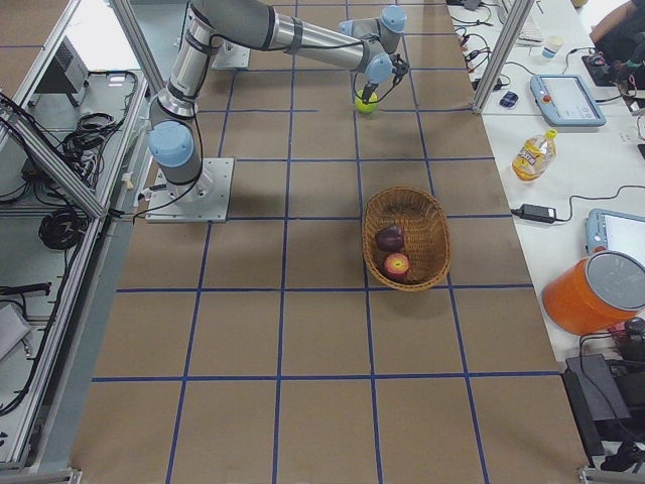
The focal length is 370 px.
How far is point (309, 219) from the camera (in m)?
1.180
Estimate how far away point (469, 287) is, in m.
1.059
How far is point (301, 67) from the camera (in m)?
1.549
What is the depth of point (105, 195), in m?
2.027
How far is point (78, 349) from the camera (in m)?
1.782
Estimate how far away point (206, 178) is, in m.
1.160
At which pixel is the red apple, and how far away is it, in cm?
(397, 265), 100.9 cm
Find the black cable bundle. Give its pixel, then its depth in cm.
(63, 228), 199.0 cm
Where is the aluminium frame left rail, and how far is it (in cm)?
(48, 154), 158.7 cm
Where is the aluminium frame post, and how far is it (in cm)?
(508, 44), 117.5 cm
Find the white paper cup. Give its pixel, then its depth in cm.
(554, 43), 163.8 cm
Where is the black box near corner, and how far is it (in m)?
(606, 398), 0.902 m
